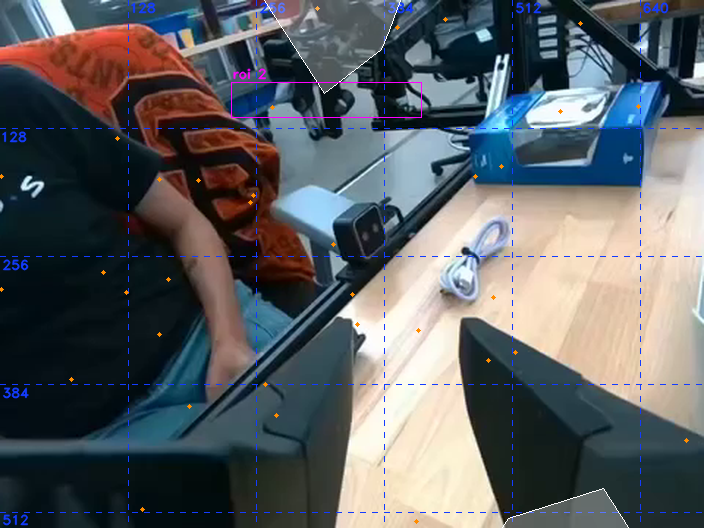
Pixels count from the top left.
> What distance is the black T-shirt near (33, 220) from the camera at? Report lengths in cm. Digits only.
48.3
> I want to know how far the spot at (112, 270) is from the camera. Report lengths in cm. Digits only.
53.7
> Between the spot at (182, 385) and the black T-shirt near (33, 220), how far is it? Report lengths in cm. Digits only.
23.0
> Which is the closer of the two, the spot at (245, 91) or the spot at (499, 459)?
spot at (499, 459)
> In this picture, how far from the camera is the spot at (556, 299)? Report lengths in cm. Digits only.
37.0
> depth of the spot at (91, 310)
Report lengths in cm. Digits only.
52.0
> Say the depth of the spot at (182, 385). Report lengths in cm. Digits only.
55.2
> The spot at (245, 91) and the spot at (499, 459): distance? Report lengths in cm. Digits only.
298.0
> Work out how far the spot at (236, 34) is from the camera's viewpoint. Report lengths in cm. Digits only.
272.7
